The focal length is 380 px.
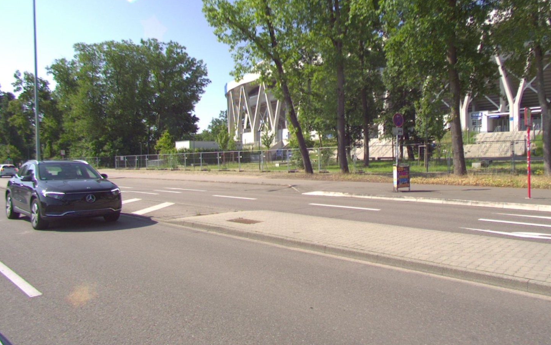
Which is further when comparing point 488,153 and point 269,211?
point 488,153

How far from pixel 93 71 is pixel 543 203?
244 feet

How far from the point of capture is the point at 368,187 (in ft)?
63.4

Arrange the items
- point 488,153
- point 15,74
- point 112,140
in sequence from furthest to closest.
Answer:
point 15,74, point 112,140, point 488,153

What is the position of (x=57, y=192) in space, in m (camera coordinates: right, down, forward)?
(-5.47, 0.47, 10.18)

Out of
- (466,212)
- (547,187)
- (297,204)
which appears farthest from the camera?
(547,187)

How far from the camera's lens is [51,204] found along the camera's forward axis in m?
10.1

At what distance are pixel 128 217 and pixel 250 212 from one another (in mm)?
3448

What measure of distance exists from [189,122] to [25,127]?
32388 mm

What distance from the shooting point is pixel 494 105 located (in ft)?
215

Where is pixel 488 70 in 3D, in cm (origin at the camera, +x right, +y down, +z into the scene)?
(1057, -486, 1802)

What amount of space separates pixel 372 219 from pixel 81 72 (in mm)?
74809

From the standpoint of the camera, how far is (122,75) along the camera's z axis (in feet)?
230

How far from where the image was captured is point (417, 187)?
58.1ft

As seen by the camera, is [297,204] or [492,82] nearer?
[297,204]

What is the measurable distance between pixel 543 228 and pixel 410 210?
4.00 meters

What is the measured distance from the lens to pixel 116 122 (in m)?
70.5

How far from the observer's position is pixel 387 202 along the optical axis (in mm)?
14116

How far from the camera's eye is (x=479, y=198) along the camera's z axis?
43.4 feet

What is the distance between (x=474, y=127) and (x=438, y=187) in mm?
51763

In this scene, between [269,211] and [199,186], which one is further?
[199,186]

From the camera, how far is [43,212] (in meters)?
10.1

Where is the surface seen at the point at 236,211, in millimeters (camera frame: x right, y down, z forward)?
(-1203, 1174, 12180)
